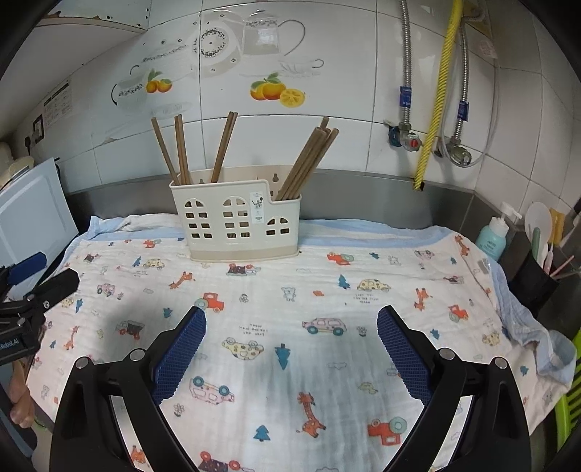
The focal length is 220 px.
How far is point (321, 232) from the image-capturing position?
44.2 centimetres

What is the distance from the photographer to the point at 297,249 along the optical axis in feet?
1.300

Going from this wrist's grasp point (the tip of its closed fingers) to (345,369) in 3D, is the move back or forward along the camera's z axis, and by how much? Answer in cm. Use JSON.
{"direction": "forward", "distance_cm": 9.6}

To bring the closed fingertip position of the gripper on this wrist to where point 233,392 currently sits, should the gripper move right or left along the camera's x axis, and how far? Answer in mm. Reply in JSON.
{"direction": "left", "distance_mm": 62}

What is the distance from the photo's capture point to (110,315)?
0.848 ft

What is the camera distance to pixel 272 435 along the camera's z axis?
164 mm

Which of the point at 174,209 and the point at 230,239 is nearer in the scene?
the point at 230,239

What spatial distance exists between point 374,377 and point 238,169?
352 mm

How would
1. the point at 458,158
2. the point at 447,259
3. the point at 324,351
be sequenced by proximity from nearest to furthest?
the point at 324,351, the point at 458,158, the point at 447,259

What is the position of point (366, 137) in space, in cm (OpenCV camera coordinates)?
(15.2, -21.6, 38.4)

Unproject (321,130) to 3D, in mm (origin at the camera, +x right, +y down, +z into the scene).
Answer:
(34, -124, 213)

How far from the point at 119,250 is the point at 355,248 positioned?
49.6 cm

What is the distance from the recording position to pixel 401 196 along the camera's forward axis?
1.415 feet

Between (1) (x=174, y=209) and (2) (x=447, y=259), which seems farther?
(1) (x=174, y=209)

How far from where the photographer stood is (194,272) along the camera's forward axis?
0.348m

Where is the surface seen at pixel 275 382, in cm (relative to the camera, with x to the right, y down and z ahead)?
(-1.5, 14.9, 21.3)

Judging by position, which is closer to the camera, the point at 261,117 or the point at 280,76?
the point at 280,76

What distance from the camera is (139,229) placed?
1.441 feet

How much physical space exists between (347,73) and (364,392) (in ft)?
1.610

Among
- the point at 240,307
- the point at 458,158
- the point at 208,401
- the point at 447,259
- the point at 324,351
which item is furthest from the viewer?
the point at 447,259

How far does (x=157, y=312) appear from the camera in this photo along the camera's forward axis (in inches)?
10.92

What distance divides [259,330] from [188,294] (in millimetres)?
128

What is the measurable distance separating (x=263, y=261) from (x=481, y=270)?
425 mm

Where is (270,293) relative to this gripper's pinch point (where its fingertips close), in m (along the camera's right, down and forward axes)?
(-0.029, 0.031, 0.189)

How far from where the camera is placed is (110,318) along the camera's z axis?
254 millimetres

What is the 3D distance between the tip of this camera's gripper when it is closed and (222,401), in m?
0.160

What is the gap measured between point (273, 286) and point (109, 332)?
0.890 ft
